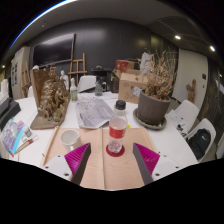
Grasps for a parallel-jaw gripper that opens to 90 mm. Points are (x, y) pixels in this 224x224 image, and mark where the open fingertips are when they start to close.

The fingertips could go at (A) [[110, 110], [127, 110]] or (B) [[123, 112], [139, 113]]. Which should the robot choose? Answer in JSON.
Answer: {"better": "A", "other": "finger_hits_object"}

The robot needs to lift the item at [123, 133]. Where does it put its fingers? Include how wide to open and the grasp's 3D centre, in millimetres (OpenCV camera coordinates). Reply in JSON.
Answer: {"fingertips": [[110, 111], [128, 113]], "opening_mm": 56, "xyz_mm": [21, 3, 267]}

